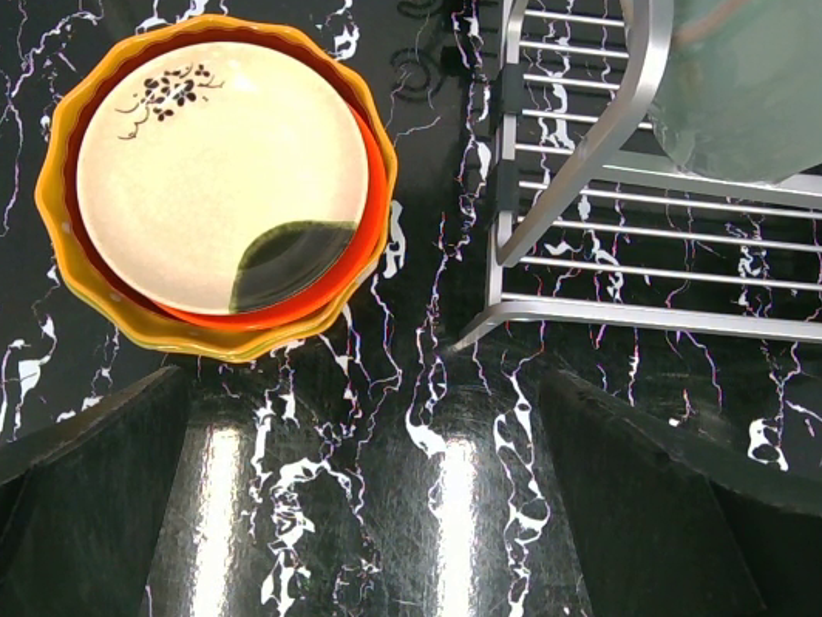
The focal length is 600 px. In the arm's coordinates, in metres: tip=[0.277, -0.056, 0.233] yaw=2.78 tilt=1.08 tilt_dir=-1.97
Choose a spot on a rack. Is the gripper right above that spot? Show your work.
Rack: pixel (592, 204)
Spot straight below the gripper: (347, 417)
Gap right in the picture ≈ 0.162 m
Gap up in the picture ≈ 0.143 m
Picture right, in the arm's axes = (cos(yaw), sin(yaw)) = (cos(2.78), sin(2.78)) = (-0.935, 0.354)
Picture up, in the arm's axes = (-sin(yaw), cos(yaw)) = (-0.354, -0.935)
Move = gap right × picture right + gap up × picture up = 0.162 × (-0.935, 0.354) + 0.143 × (-0.354, -0.935) = (-0.202, -0.076) m
Goal = tip + move = (0.277, -0.056) + (-0.202, -0.076) = (0.075, -0.132) m
Length of the move = √((-0.202)² + (-0.076)²) = 0.216 m
Lined up (within 0.02 m)? 0.216 ≥ 0.02, so no
